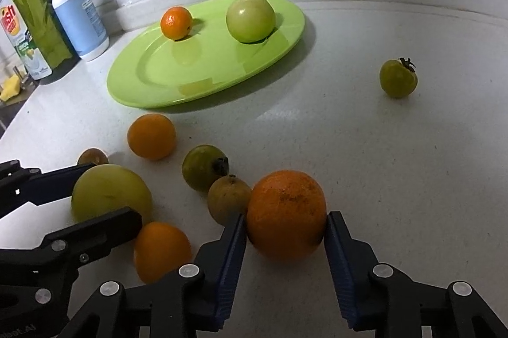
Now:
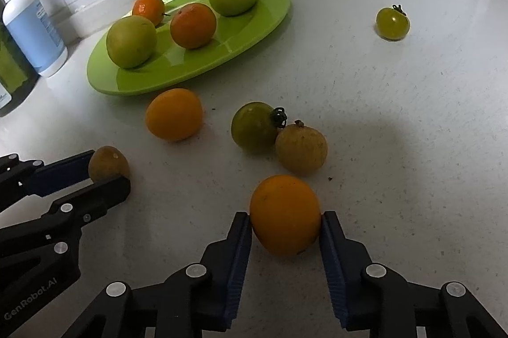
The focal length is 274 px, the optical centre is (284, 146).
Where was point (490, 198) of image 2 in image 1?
hidden
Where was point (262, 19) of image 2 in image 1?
[265, 53]
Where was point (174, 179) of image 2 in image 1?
hidden
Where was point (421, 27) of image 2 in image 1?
[438, 86]
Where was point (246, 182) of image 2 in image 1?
[185, 216]
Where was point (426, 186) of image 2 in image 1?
hidden
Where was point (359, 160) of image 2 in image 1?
hidden
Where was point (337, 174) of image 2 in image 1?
hidden
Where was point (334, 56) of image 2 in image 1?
[323, 107]
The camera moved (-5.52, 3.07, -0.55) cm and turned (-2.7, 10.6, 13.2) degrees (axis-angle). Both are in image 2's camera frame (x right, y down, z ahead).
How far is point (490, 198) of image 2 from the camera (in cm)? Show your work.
Match in image 1: hidden, so can't triangulate
Depth by eye ≈ 12.2 cm
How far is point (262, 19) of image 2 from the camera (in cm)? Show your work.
Match in image 1: (265, 53)
Lens distortion: too large to triangulate
Depth by eye ≈ 21.4 cm
